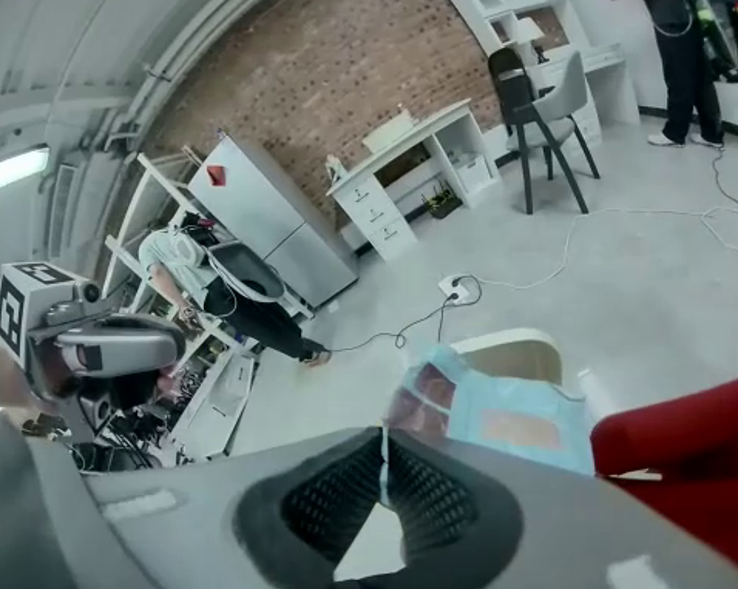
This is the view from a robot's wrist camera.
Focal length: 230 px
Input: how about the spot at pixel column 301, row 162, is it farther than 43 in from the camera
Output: Yep
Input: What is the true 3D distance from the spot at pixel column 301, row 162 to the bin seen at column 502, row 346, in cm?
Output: 233.9 cm
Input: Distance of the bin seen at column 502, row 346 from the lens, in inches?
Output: 8.0 in
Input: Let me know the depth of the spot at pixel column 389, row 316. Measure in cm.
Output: 142.4 cm
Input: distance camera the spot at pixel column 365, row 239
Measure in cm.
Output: 244.4 cm
